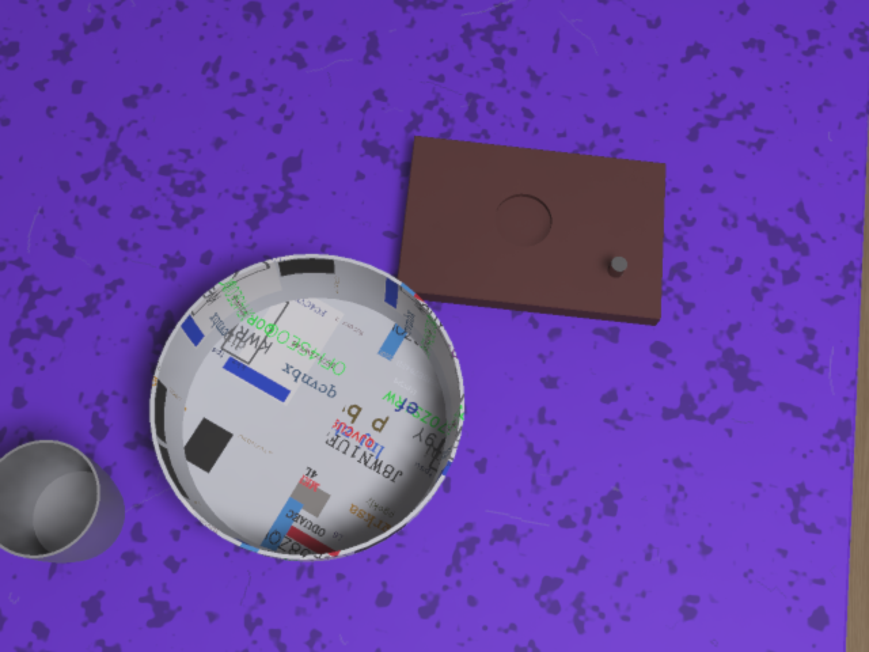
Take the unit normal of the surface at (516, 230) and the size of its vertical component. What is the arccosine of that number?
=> 0°.
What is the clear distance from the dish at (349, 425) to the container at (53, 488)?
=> 2 cm.
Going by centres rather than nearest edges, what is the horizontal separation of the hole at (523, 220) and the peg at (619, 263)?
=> 5 cm.
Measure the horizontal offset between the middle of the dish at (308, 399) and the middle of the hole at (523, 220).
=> 14 cm.
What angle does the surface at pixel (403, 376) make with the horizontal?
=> 0°.
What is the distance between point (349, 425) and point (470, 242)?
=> 11 cm.
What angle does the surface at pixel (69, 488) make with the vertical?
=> 90°.
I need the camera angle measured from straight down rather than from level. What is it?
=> 18°.
